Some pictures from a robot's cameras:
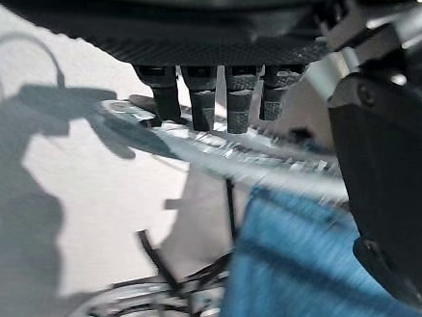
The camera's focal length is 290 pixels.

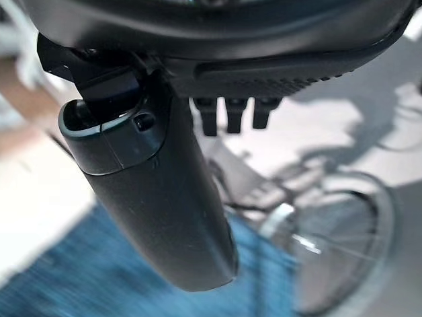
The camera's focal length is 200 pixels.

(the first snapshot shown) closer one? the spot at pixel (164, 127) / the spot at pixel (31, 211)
spot at pixel (164, 127)
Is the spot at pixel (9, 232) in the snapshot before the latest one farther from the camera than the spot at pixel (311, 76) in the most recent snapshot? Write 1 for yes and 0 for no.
1
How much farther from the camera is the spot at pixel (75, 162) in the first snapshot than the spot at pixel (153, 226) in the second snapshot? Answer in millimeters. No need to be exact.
562
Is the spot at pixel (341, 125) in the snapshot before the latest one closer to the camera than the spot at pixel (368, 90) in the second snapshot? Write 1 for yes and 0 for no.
1
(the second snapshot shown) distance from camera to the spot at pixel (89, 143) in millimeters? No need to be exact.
66
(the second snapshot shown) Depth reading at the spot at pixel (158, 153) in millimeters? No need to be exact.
71
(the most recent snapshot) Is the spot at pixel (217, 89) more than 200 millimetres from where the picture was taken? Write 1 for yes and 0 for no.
0
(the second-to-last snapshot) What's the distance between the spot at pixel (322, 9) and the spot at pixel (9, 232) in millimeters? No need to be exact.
733
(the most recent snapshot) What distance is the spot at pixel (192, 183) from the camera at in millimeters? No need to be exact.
84
